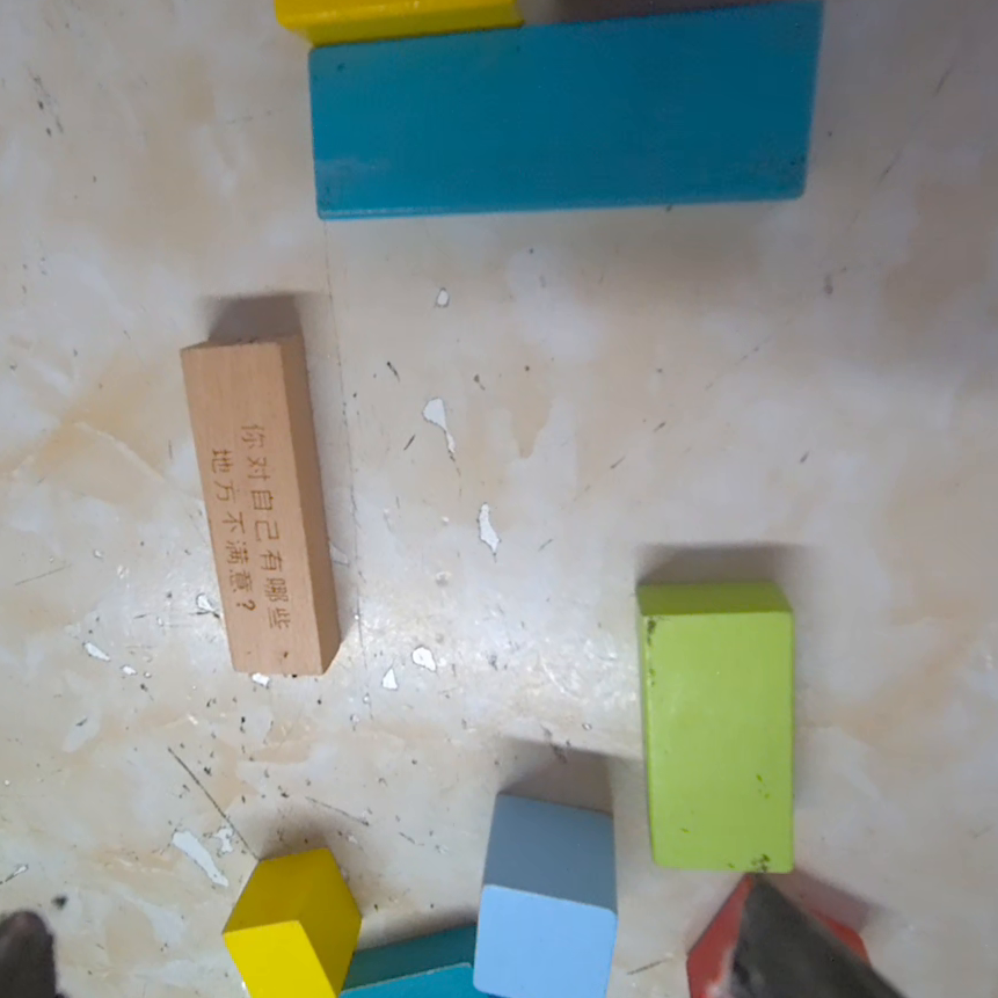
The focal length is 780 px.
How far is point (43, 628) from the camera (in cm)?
22.4
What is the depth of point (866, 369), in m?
0.156
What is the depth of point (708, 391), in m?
0.164
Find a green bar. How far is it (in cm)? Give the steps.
Position in the image: (714, 628)
Opposite edges: (715, 584), (720, 870)
Size in the image = sqrt((720 - 715)^2 + (870 - 584)^2) = 286 px
Actual size ≈ 6.2 cm
Distance from the camera = focal length * actual size / size in the image = 780 * 6.2 / 286 = 16.9 cm
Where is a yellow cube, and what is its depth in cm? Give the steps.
Position in the image: (297, 918)
Opposite edges: (235, 962), (356, 903)
Size in the image = sqrt((356 - 235)^2 + (962 - 903)^2) = 135 px
Actual size ≈ 3.5 cm
Distance from the camera = focal length * actual size / size in the image = 780 * 3.5 / 135 = 20.2 cm
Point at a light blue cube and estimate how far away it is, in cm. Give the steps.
Position in the image: (552, 851)
Opposite edges: (481, 897), (615, 915)
Size in the image = sqrt((615 - 481)^2 + (915 - 897)^2) = 135 px
Actual size ≈ 3.0 cm
Distance from the camera = focal length * actual size / size in the image = 780 * 3.0 / 135 = 17.3 cm
